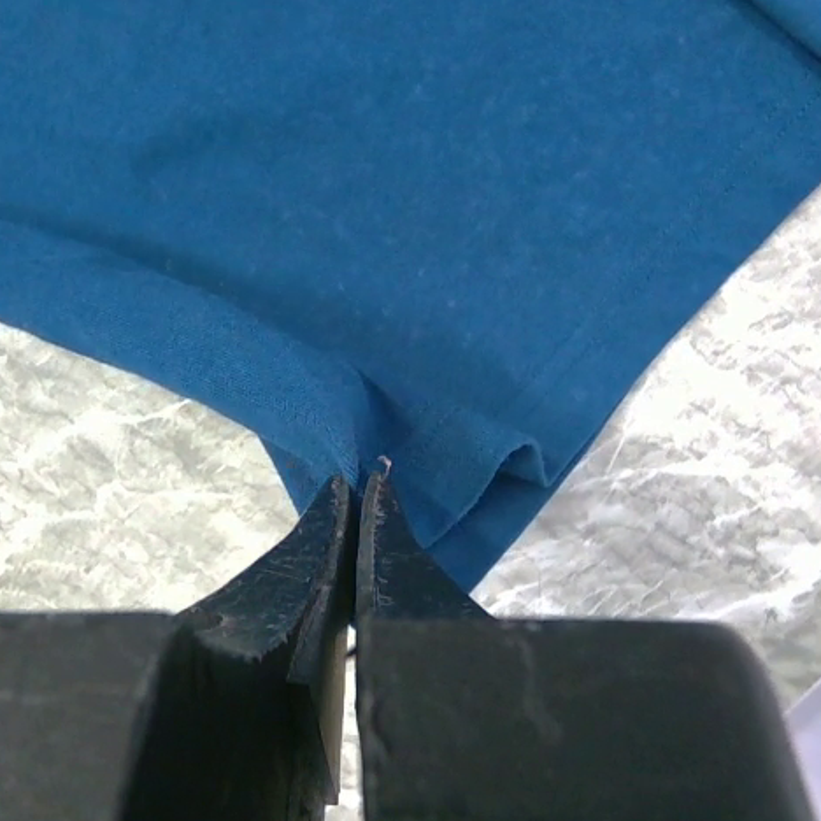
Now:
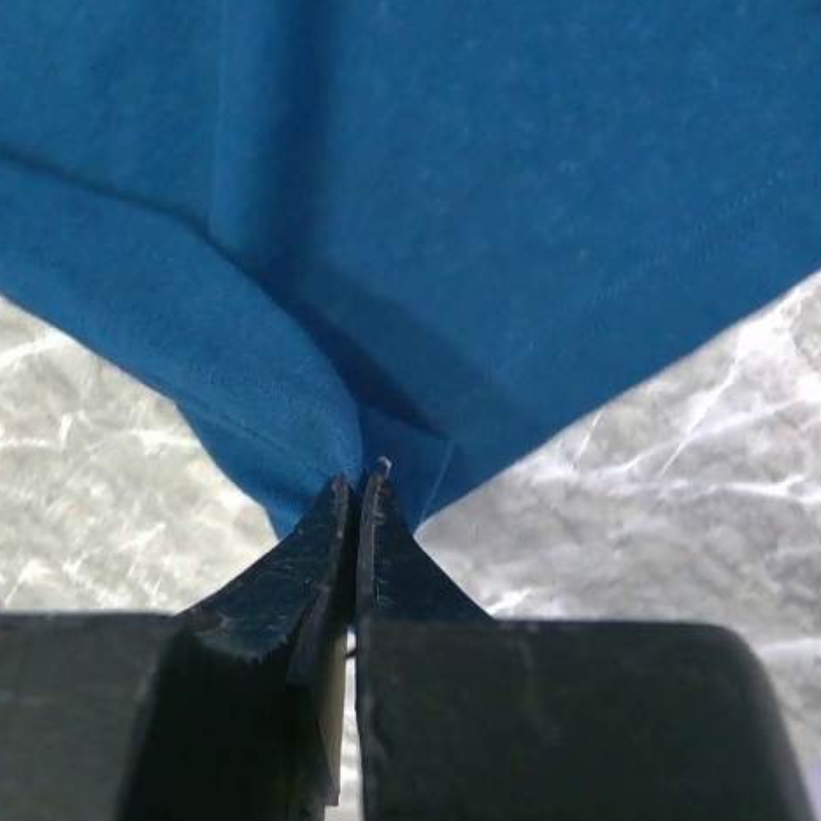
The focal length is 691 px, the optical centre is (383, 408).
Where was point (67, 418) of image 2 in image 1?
[103, 489]
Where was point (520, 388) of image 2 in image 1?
[486, 410]
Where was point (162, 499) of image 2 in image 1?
[191, 552]
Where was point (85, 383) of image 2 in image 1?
[119, 455]
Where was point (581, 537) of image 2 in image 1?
[555, 532]
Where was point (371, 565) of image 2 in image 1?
on the gripper
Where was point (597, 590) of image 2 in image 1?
[576, 578]
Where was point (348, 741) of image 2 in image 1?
on the gripper
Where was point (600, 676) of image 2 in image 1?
on the gripper
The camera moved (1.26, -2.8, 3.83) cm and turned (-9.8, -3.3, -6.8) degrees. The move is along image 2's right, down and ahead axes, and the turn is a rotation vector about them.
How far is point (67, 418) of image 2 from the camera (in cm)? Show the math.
Same point in image 1: (103, 489)
Lens distortion: small
Without the rotation = (103, 489) rotated by (9.8, 3.3, 6.8) degrees = (148, 340)
Shift in x = 148 − 67 = 81 px
Pixels from centre = 148 − 383 = -235 px
Depth = (focal length × move right − pixels from centre × move ahead) ÷ shift = (691 × 1.26 − (-235) × 3.83) ÷ 81 = (870.66 − (-900.05)) ÷ 81 = 1770.71 ÷ 81 = 21.9 cm
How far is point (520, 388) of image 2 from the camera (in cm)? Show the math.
Same point in image 1: (486, 410)
Lens distortion: small
Without the rotation = (486, 410) rotated by (9.8, 3.3, 6.8) degrees = (535, 305)
Shift in y = 305 − 388 = -83 px
Pixels from centre = 305 − 408 = -103 px
Depth = (focal length × move down − pixels from centre × move ahead) ÷ shift = (691 × (-2.8) − (-103) × 3.83) ÷ (-83) = (-1934.8 − (-394.49)) ÷ (-83) = -1540.31 ÷ (-83) = 18.6 cm
